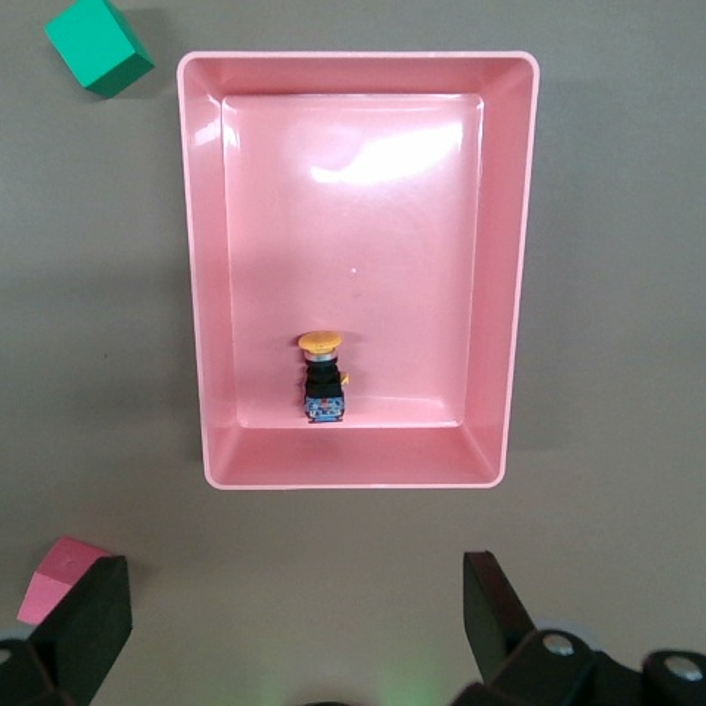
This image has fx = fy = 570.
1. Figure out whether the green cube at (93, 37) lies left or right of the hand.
left
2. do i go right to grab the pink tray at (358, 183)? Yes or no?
yes
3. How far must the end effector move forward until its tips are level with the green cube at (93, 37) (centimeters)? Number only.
28.3
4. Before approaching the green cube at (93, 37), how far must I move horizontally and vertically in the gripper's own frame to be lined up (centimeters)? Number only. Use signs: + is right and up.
[-16.3, 26.2]
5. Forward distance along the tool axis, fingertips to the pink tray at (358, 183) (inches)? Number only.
13.7
